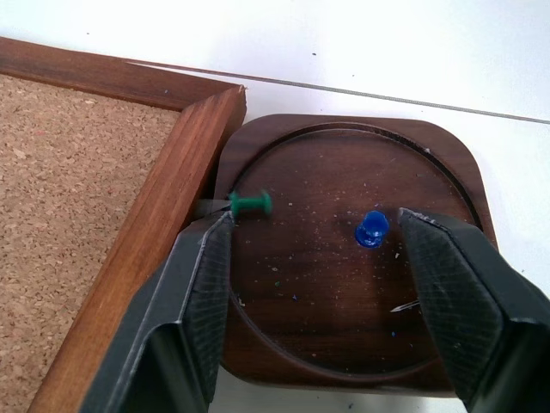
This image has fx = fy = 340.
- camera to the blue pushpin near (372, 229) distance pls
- 10.4 cm
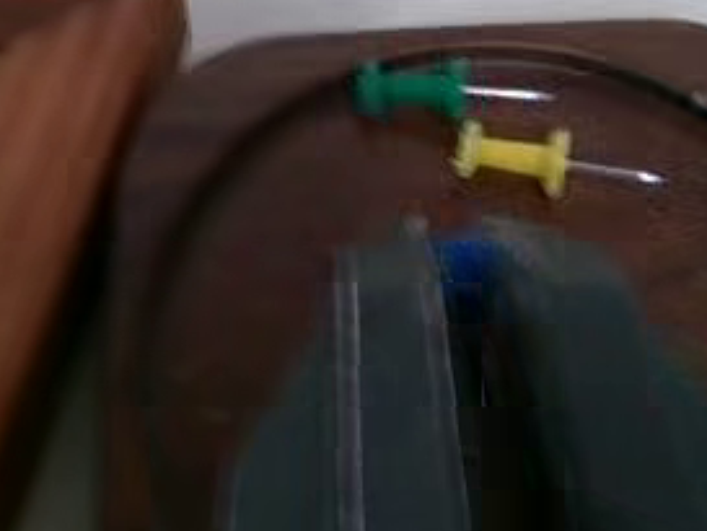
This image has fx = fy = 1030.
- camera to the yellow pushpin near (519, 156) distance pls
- 13.2 cm
